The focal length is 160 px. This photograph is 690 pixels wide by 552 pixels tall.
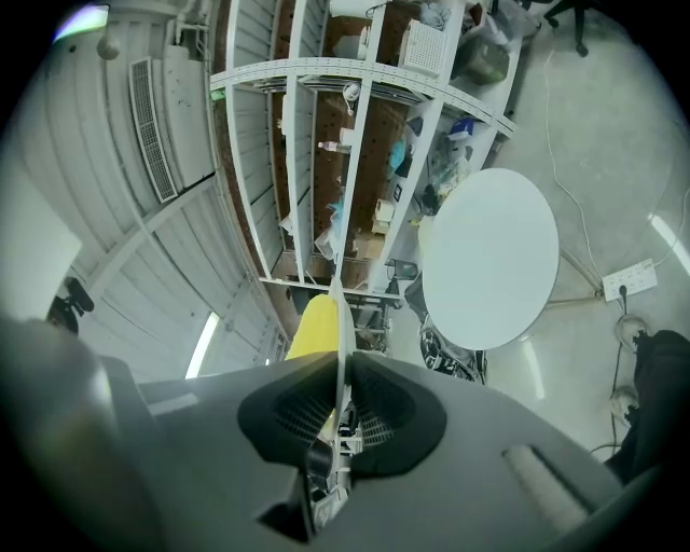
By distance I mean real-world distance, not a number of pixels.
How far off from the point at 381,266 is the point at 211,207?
2282 mm

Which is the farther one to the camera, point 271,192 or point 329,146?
point 271,192

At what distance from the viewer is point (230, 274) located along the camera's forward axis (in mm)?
2380

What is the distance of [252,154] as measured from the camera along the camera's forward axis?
1019 mm

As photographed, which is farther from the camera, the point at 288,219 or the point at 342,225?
the point at 288,219

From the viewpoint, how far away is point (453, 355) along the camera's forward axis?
0.935 m

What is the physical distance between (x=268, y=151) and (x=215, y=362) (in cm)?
299.9

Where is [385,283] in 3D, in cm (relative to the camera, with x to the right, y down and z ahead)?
(61.0, 14.3, 256.9)

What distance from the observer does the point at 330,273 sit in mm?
2594

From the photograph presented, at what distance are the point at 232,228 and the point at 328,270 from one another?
150.0cm

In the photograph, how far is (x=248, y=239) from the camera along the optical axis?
2.173 metres

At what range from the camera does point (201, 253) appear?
168.0cm

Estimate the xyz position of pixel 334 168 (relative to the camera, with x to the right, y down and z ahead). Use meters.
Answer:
(-0.124, -1.032, 1.428)

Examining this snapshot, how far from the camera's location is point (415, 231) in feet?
5.379

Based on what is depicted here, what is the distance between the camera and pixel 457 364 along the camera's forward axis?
90.5cm

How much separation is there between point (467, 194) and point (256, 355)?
15.347ft

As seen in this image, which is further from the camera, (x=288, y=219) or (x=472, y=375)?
(x=288, y=219)

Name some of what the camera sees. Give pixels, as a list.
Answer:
- plate (343, 307)
- corn (311, 327)
- table (491, 260)
